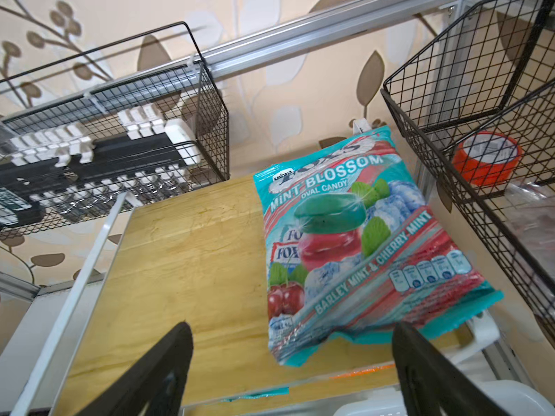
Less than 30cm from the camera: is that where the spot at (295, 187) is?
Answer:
yes
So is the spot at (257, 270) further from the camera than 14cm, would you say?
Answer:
yes
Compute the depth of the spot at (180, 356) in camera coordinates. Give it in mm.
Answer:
about 91mm
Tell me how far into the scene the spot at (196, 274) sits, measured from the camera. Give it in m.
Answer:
about 0.216m
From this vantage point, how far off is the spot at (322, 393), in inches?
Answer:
about 10.9in
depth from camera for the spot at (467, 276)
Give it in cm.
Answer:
about 11.7cm
